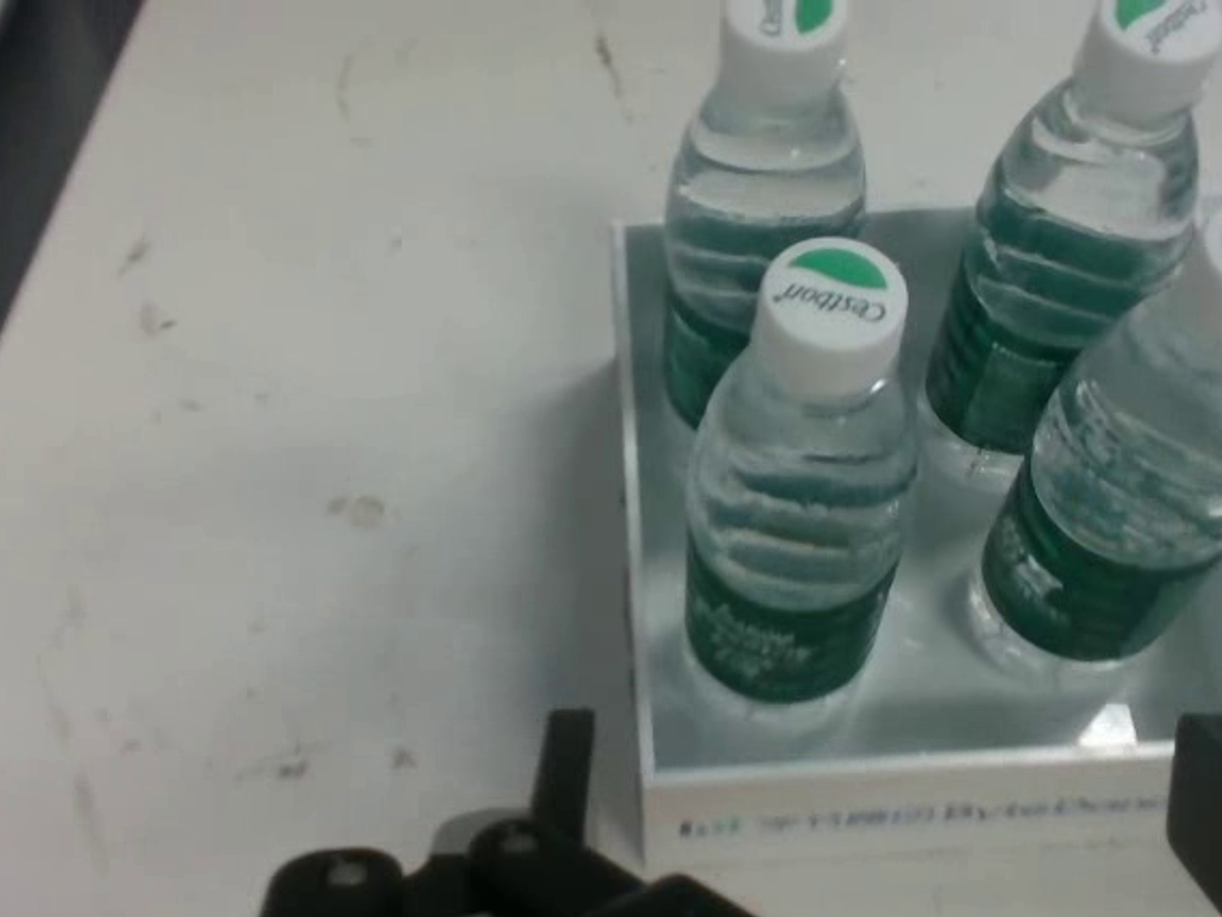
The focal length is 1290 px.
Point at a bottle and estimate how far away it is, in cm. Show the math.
Location: (804, 452)
Endpoints: (693, 461), (906, 498)
Size in the image = sqrt((906 - 693)^2 + (498 - 461)^2) = 216 px
Real size ≈ 5.6 cm
Distance from the camera = focal length * real size / size in the image = 1290 * 5.6 / 216 = 33.4 cm
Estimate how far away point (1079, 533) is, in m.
0.36
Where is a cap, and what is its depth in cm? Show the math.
Location: (834, 299)
Endpoints: (816, 397), (845, 238)
Size in the image = sqrt((845 - 816)^2 + (397 - 238)^2) = 162 px
Real size ≈ 3.7 cm
Distance from the camera = focal length * real size / size in the image = 1290 * 3.7 / 162 = 29.5 cm
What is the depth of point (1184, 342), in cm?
30.9
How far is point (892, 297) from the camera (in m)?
0.29
